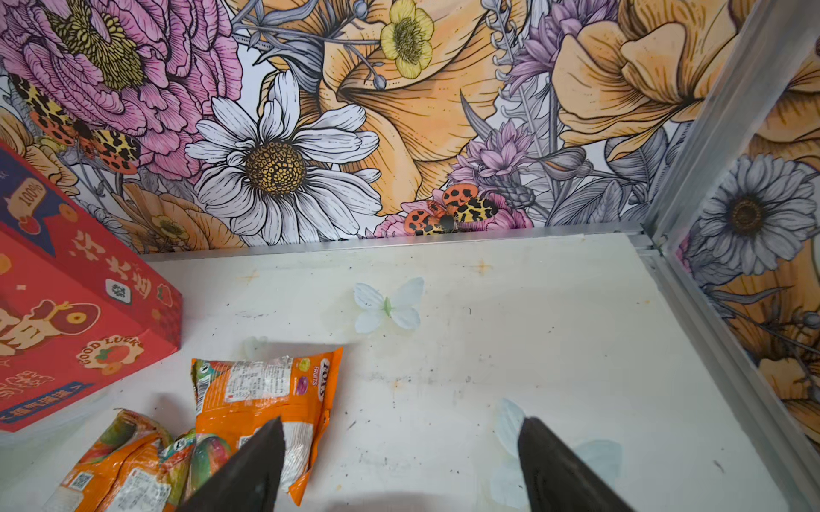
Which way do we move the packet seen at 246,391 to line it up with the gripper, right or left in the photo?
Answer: right
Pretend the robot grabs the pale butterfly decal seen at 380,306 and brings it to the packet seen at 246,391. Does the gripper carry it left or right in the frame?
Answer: left
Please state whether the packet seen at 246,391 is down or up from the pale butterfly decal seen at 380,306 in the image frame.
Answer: down
